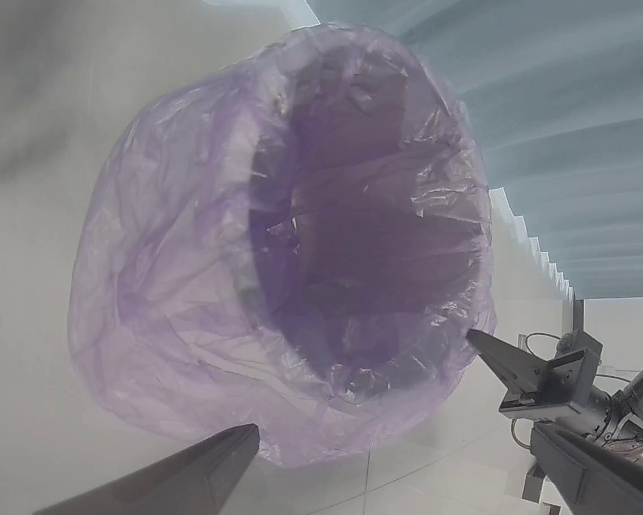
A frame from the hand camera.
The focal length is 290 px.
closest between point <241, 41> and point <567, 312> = point <241, 41>
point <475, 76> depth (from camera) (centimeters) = 40
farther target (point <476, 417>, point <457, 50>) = point <476, 417>
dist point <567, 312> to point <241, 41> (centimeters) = 220
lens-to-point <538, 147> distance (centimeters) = 58
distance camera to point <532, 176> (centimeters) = 62
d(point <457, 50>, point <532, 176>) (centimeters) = 42
